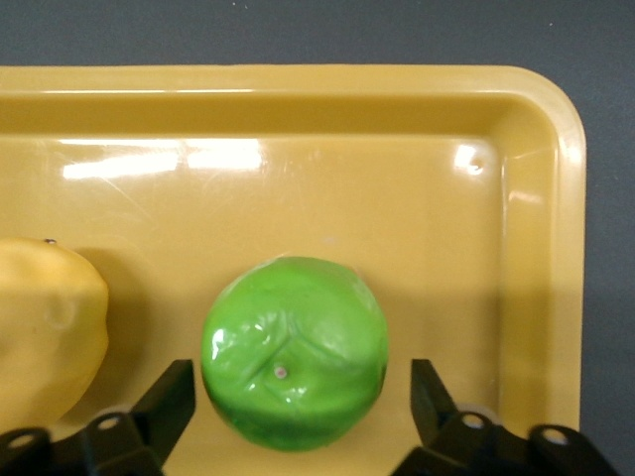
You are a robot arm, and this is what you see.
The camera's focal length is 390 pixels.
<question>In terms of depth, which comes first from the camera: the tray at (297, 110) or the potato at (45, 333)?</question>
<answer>Between the tray at (297, 110) and the potato at (45, 333), the lens is nearest to the potato.</answer>
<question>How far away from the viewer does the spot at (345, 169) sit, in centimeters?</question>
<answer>Along the camera's viewing axis, the spot at (345, 169) is 19.8cm out.</answer>
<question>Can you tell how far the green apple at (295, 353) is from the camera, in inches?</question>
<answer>Looking through the camera, the green apple at (295, 353) is about 4.9in away.</answer>
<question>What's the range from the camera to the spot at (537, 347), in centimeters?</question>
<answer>The spot at (537, 347) appears at a camera distance of 17.8cm.</answer>
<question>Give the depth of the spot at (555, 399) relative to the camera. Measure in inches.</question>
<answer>The z-distance from the camera to the spot at (555, 399) is 6.7in.</answer>
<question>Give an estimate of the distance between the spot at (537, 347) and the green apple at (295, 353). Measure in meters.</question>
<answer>The distance of the spot at (537, 347) from the green apple at (295, 353) is about 0.122m.</answer>
